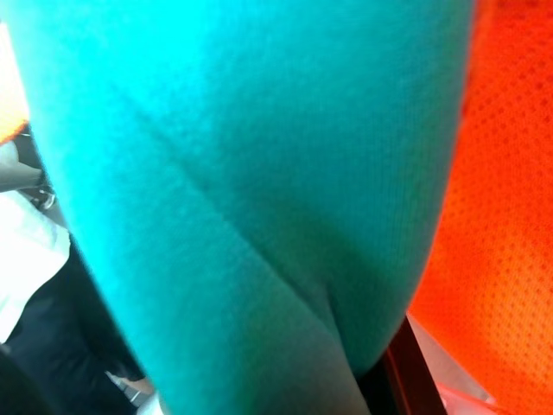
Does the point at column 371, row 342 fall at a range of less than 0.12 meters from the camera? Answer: Yes
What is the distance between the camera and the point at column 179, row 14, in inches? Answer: That's 1.8 inches.
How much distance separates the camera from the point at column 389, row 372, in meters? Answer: 0.063 meters, roughly.
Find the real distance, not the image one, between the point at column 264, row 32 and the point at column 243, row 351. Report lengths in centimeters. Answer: I'd say 4.5 centimeters.
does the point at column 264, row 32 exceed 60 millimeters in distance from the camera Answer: No
